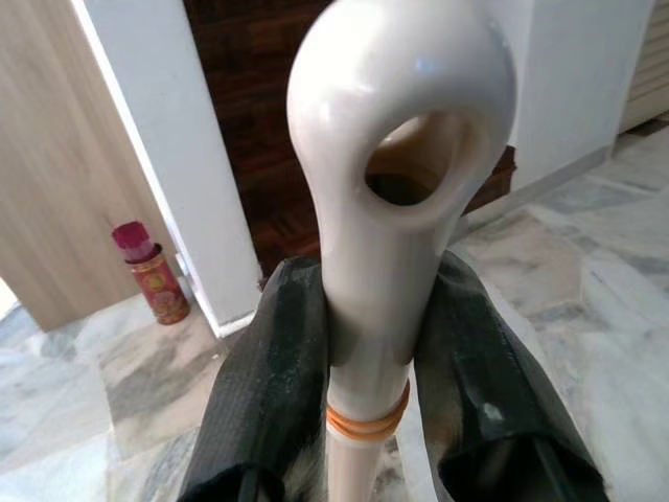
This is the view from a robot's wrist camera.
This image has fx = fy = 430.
<question>Which is further off, the spot at pixel (102, 30) or the spot at pixel (349, 263)?
A: the spot at pixel (102, 30)
B: the spot at pixel (349, 263)</question>
<answer>A</answer>
<question>Estimate, in the real 3D scene, the distance from the spot at pixel (133, 350) to the spot at pixel (349, 263).
A: 2321 millimetres
B: 1278 millimetres</question>
<answer>B</answer>
<question>Estimate depth: the spot at pixel (204, 195).
A: 876 millimetres
B: 1358 millimetres</question>
<answer>A</answer>
<question>I want to know how far the spot at pixel (333, 243) is from the camera.
A: 71 millimetres
B: 325 millimetres
C: 696 millimetres
D: 152 millimetres</question>
<answer>A</answer>
<question>How much more distant than the spot at pixel (237, 231) is the spot at pixel (133, 350)?
A: 354 millimetres
B: 546 millimetres
C: 149 millimetres
D: 229 millimetres</question>
<answer>D</answer>
<question>How much distance separates the camera from the spot at pixel (429, 272)?
A: 73 millimetres
B: 595 millimetres
C: 295 millimetres
D: 146 millimetres</question>
<answer>A</answer>
<question>How far is the spot at pixel (204, 195) away from the spot at pixel (237, 231)?
A: 115 millimetres
B: 521 millimetres
C: 245 millimetres
D: 1111 millimetres</question>
<answer>A</answer>
<question>Measure the straight-line distance from the spot at pixel (429, 272) to the spot at pixel (333, 243).
A: 17 millimetres
B: 33 millimetres</question>
<answer>A</answer>
